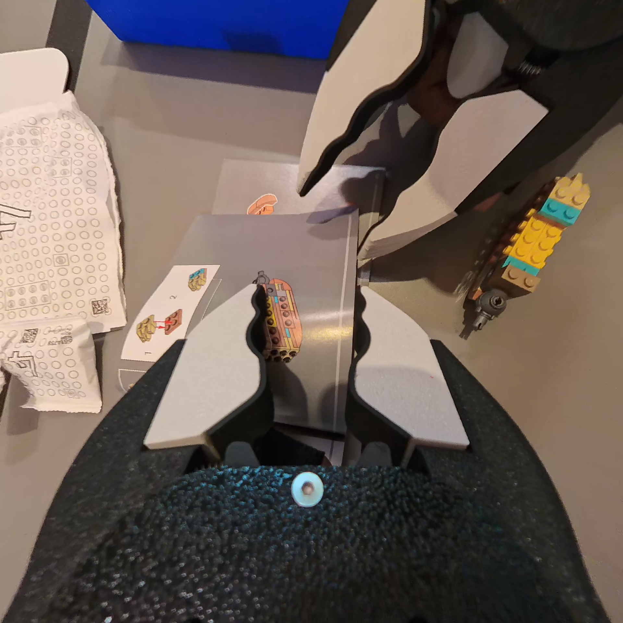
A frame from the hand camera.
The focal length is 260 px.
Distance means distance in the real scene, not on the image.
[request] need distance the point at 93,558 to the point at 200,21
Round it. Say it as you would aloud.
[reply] thirty-one centimetres
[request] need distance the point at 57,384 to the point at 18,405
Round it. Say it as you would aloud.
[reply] five centimetres
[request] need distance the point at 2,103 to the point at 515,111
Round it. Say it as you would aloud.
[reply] forty-two centimetres
